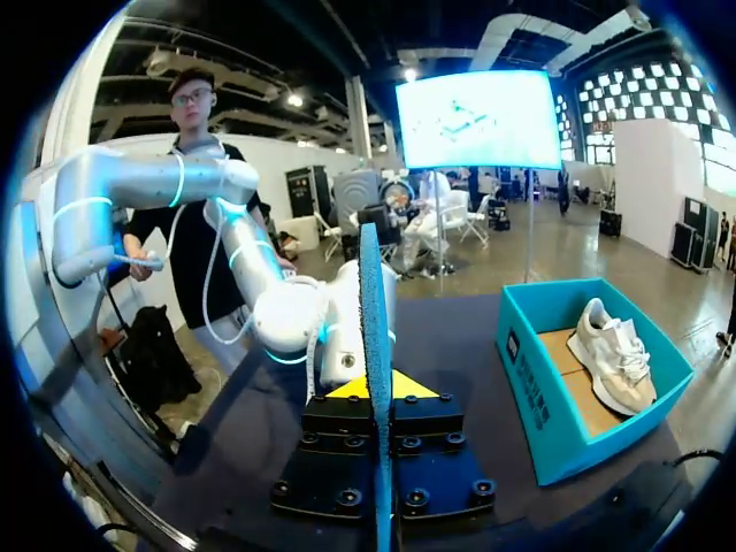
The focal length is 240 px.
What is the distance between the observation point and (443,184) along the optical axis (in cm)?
235.4

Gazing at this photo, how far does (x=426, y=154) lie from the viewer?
4.641 ft

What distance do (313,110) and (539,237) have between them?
605.7cm

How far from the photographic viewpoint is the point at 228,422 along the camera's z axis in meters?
0.364

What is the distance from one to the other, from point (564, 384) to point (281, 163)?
541.7 centimetres

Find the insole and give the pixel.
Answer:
[370, 299]

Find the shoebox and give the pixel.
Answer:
[552, 403]

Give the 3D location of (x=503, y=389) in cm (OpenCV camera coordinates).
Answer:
(22.6, 20.3, 39.0)

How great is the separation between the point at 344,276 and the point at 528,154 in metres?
1.342

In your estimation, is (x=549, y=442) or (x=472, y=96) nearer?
(x=549, y=442)

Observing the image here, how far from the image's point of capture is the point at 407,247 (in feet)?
9.187

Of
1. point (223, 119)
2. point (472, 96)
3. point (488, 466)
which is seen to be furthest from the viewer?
point (223, 119)

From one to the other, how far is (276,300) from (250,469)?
308mm

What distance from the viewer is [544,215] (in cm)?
493.4

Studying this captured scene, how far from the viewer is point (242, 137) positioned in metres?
3.276

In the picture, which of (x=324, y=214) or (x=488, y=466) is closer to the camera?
(x=488, y=466)

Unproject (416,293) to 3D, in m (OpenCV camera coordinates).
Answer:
(0.332, 0.111, 2.450)

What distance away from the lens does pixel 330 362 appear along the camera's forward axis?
0.284 m

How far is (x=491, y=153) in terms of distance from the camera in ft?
3.899
